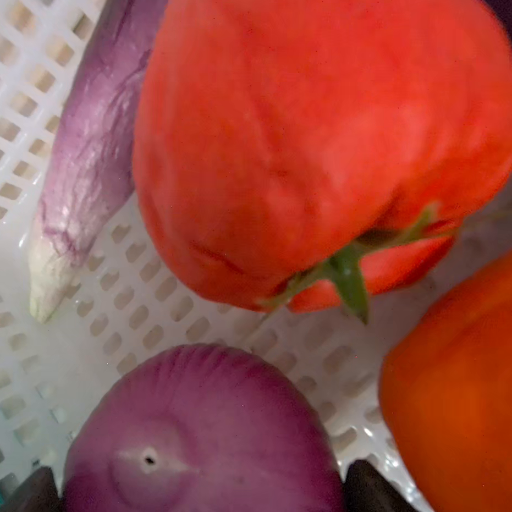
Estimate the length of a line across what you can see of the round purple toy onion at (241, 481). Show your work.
Actual span ≈ 6.4 cm
Opposite edges: (65, 481), (340, 481)
Apparent span = 340 − 65 = 275 px
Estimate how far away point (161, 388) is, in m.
0.087
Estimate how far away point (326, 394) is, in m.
0.124
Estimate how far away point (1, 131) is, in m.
0.130
